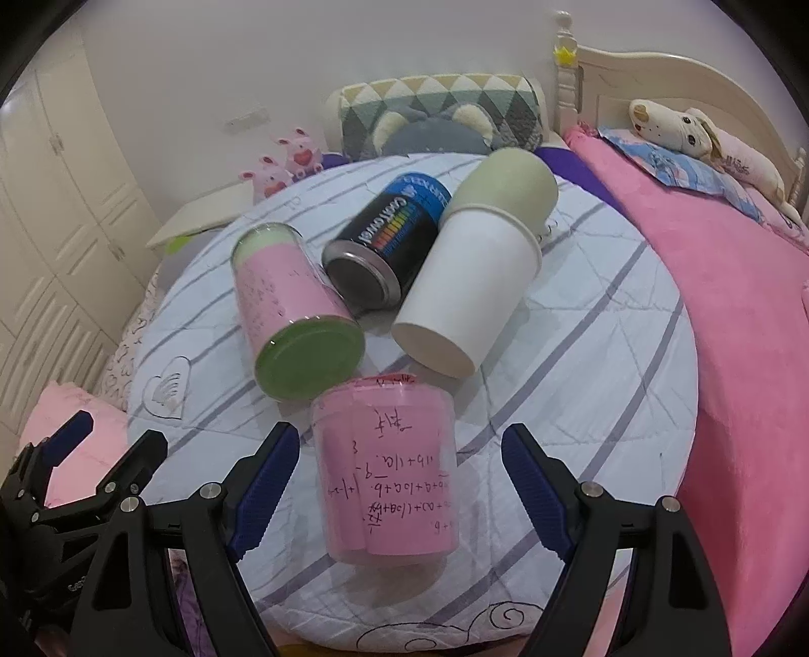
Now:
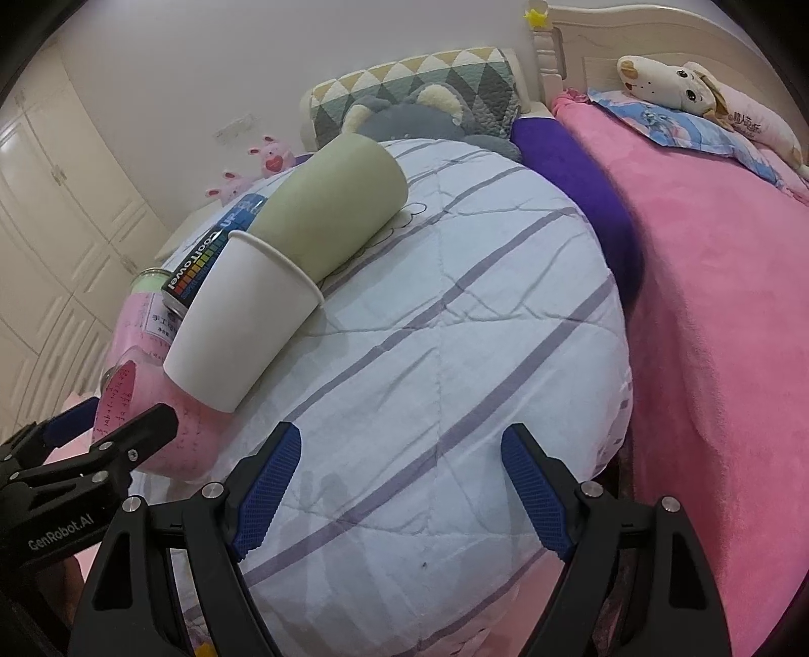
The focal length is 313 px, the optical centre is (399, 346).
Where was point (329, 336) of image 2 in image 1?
[537, 311]
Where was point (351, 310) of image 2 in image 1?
[546, 293]
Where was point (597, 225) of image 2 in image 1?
hidden
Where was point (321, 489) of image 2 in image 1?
[586, 422]
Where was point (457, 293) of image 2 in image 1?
[614, 289]
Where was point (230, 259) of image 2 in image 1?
[492, 227]
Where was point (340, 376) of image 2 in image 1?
[565, 340]
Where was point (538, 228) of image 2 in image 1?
[639, 253]
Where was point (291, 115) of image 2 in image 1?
[311, 114]
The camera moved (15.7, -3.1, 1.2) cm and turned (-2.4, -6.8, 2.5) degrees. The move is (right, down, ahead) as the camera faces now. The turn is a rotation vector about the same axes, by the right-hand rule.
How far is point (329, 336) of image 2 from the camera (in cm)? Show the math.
Same point in image 1: (537, 311)
Lens distortion: too large to triangulate
Estimated depth ≈ 17.4 cm
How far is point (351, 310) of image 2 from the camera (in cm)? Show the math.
Same point in image 1: (546, 293)
Lens distortion: too large to triangulate
Estimated depth ≈ 18.1 cm
